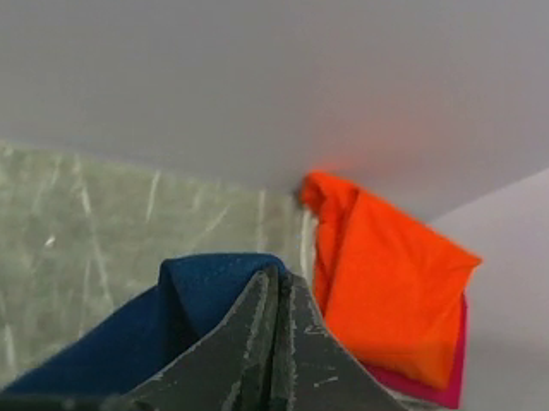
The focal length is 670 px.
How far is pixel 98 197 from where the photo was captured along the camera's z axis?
657 millimetres

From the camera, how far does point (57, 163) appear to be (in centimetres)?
64.0

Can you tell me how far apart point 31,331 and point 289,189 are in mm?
374

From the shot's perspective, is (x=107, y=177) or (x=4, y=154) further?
(x=107, y=177)

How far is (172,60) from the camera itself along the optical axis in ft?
1.80

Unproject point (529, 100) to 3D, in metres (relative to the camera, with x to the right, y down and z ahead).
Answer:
(0.280, -0.116, 0.724)

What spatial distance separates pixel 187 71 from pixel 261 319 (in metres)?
0.48

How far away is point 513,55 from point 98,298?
0.45 metres

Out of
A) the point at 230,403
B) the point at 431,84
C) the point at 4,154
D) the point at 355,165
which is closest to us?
the point at 230,403

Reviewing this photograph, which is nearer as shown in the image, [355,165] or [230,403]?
[230,403]

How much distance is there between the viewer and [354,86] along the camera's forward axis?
25.01 inches

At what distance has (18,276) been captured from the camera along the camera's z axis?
57.3 centimetres

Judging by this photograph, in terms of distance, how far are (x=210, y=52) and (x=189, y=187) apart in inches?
8.87

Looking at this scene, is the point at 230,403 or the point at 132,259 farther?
the point at 132,259

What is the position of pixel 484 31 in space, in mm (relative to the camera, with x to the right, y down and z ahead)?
(186, -154, 584)

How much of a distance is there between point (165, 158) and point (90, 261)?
13.9cm

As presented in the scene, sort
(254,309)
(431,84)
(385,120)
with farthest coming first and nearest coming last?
1. (385,120)
2. (431,84)
3. (254,309)

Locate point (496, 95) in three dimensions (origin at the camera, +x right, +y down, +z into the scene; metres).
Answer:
(0.236, -0.118, 0.702)

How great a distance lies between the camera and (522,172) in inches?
36.41

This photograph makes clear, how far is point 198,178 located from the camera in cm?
75.8

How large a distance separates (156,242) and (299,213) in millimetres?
227

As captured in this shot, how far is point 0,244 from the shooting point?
1.882 ft

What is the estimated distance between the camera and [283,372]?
0.09m
